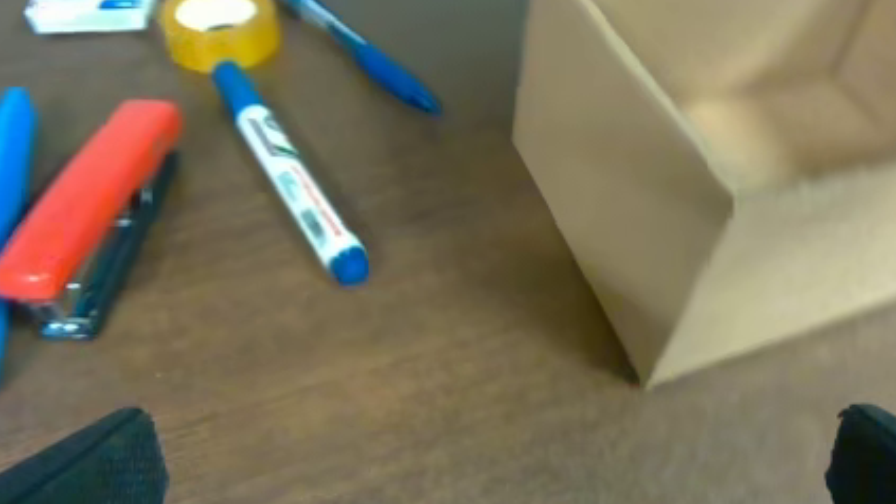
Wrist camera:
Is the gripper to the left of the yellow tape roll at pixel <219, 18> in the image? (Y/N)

N

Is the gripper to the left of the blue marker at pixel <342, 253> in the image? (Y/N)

N

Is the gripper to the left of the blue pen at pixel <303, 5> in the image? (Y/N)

N

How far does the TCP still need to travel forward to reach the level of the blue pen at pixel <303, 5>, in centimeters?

30.7 cm

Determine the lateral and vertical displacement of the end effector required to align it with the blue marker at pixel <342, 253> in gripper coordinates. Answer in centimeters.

left: 6.1 cm, down: 6.0 cm

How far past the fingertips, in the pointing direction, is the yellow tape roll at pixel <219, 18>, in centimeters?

27.4 cm

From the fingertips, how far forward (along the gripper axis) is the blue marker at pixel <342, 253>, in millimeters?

153 mm

